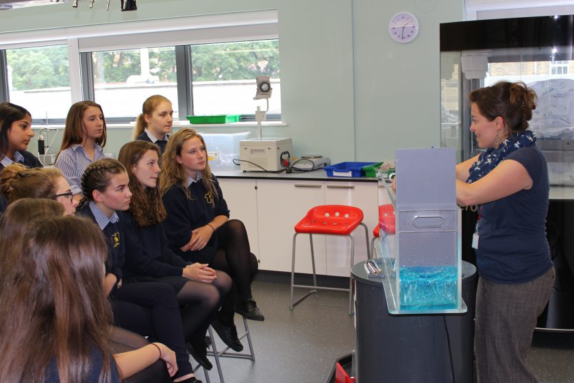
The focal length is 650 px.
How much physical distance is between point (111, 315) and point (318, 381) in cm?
211

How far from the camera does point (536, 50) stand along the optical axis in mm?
3769

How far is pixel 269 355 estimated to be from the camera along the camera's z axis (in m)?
3.74

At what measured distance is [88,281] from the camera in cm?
135

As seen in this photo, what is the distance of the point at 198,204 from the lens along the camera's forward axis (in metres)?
3.58

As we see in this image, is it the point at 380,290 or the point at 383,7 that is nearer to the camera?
the point at 380,290

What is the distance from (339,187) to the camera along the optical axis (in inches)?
186

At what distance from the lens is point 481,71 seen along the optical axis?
3.92 meters

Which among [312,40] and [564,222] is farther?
[312,40]

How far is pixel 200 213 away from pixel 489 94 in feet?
5.72

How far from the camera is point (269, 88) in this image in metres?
5.14

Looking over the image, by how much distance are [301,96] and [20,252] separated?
4.12 m

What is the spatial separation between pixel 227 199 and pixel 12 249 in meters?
3.73

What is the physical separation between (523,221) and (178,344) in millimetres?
1557

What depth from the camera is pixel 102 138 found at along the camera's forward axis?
3.87 metres

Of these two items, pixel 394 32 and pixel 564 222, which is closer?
pixel 564 222

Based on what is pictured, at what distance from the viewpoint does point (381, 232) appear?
272 centimetres

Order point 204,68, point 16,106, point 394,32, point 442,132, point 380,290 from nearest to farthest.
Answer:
point 380,290 < point 16,106 < point 442,132 < point 394,32 < point 204,68

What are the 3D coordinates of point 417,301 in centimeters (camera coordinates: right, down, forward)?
(40, 34, 201)

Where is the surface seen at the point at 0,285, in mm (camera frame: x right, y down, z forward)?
(-617, 202, 1369)

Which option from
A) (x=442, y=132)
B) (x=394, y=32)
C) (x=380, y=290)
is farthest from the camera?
(x=394, y=32)

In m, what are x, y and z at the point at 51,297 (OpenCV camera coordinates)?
(-0.49, 0.22, 1.32)

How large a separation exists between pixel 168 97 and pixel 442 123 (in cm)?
292
